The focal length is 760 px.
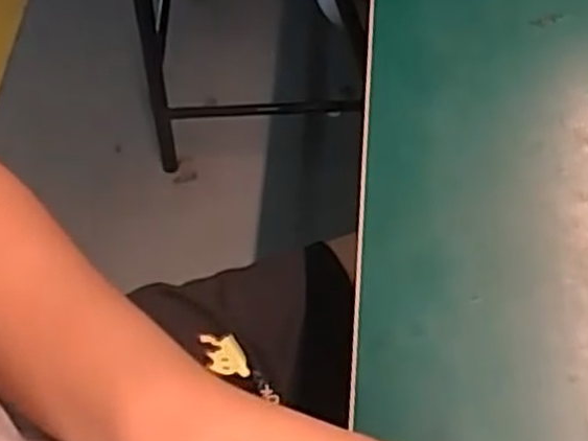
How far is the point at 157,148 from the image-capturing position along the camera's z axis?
1.202 m

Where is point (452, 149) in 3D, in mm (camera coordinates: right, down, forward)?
(77, -34, 364)

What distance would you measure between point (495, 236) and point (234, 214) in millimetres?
891

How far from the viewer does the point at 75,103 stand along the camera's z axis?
122.6 cm

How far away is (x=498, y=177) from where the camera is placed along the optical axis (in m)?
0.353

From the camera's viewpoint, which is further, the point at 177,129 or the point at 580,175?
the point at 177,129

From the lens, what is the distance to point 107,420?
251mm

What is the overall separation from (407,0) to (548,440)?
0.231 m

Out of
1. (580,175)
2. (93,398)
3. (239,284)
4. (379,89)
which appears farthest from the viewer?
(239,284)

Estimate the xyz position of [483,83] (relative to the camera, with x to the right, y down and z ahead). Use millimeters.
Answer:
(95, -69, 373)

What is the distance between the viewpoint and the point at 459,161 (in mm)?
361

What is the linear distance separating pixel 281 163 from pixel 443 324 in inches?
33.40

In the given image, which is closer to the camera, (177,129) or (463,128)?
(463,128)

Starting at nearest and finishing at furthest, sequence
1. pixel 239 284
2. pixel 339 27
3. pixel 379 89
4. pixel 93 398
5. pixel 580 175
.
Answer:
pixel 93 398
pixel 580 175
pixel 379 89
pixel 239 284
pixel 339 27

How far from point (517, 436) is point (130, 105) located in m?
0.971

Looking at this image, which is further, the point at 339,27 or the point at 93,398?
the point at 339,27

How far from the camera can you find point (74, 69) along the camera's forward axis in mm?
1206

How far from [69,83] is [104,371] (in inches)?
40.50

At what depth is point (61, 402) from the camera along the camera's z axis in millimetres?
266

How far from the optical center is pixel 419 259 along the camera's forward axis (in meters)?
0.343

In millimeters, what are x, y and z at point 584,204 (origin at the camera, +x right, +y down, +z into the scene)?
(133, -7, 336)

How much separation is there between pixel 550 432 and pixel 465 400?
0.037 metres

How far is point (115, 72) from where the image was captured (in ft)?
3.849
